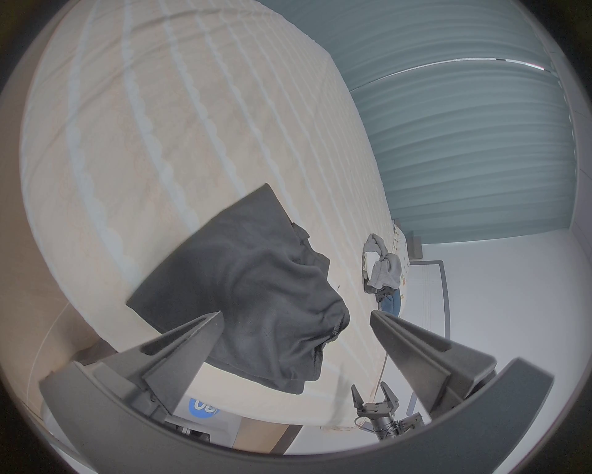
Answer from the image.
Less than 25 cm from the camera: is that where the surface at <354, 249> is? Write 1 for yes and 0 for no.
0
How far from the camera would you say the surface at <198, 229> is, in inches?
Roughly 6.0 in.
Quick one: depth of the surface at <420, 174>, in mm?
Roughly 1160 mm.
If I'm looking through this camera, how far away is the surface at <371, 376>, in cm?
Roughly 64.3 cm.
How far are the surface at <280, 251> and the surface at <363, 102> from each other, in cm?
Roughly 154.0 cm.
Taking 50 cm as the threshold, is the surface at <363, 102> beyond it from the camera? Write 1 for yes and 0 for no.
1
